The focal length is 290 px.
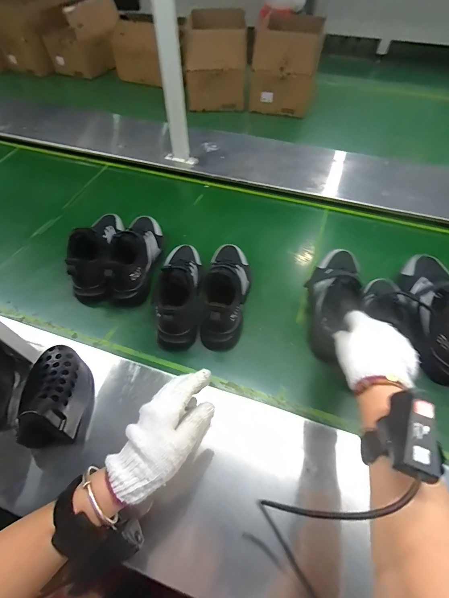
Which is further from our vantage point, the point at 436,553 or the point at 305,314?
the point at 305,314

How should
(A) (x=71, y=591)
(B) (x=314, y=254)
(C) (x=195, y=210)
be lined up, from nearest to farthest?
(A) (x=71, y=591) < (B) (x=314, y=254) < (C) (x=195, y=210)

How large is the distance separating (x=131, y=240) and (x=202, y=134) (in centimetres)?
57.8

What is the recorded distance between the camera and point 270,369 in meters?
0.567

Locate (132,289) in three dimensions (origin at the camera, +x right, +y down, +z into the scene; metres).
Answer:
(-0.184, -0.018, 0.576)

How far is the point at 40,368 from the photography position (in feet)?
1.412

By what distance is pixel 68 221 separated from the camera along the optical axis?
730mm

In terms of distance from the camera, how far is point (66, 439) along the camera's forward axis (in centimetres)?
40.3

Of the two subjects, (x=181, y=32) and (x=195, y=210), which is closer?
(x=195, y=210)

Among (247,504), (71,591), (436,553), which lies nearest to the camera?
(436,553)

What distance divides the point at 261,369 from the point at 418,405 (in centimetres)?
33.6

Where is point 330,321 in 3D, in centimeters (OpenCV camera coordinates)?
(18.4, 3.9, 50.2)

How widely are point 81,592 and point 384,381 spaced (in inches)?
20.23

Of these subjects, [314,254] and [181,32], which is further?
[181,32]

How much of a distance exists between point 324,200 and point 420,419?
0.657 metres

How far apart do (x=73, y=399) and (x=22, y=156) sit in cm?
82.4

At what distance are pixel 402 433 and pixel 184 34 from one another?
275.4 cm

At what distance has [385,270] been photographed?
0.659 m

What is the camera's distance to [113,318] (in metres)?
0.580

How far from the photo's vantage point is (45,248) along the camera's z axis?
64.6 centimetres

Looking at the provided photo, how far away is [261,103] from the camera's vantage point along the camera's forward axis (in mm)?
2359

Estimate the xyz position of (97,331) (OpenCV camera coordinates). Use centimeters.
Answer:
(-25.5, 6.5, 57.8)

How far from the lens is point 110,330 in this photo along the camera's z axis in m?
0.564
